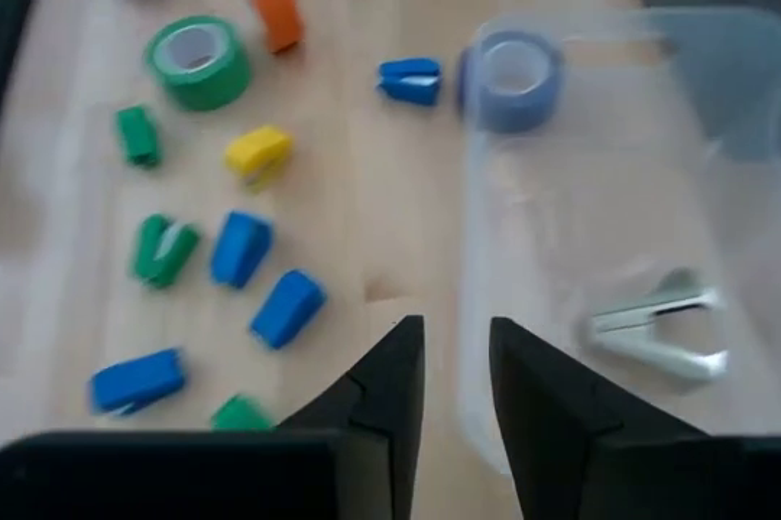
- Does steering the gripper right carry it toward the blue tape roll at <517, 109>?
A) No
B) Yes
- B)
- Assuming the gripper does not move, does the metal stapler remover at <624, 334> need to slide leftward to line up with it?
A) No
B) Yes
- B)
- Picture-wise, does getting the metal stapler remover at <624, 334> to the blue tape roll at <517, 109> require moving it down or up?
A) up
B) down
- A)
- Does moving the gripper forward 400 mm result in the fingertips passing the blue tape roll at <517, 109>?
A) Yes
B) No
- A)
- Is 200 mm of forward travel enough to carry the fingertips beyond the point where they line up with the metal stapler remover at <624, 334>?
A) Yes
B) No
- A)
